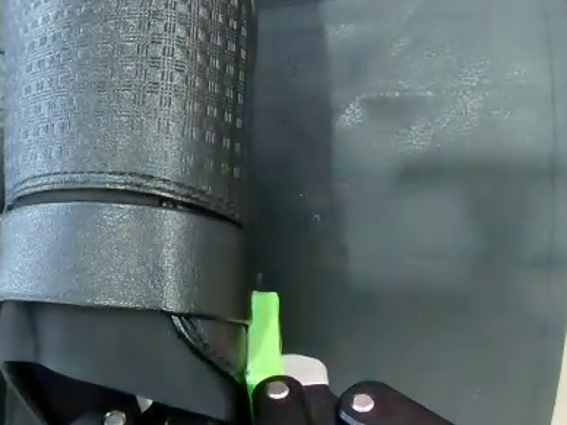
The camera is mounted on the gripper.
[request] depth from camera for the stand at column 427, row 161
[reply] 20.1cm
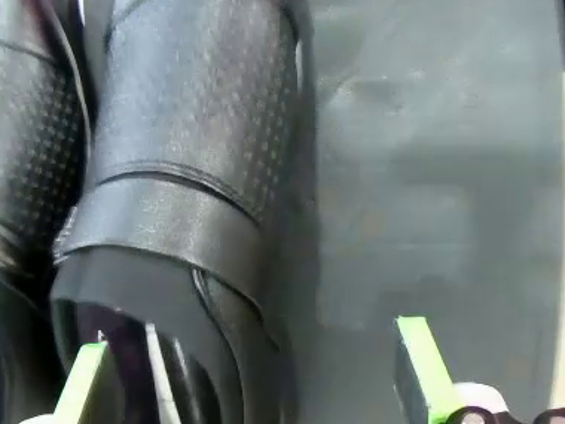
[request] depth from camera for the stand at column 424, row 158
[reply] 20.7cm
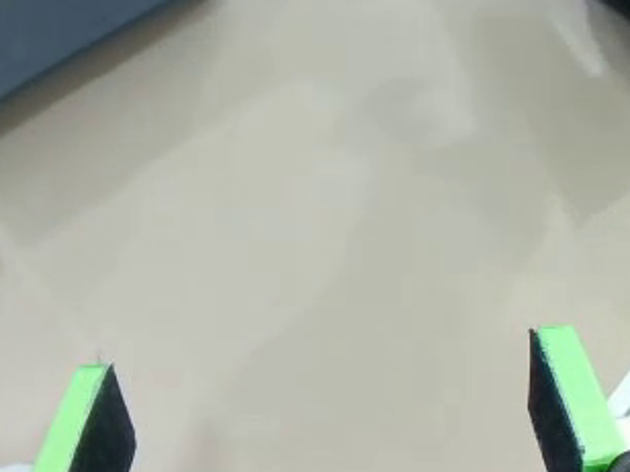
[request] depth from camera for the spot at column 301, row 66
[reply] 51.7cm
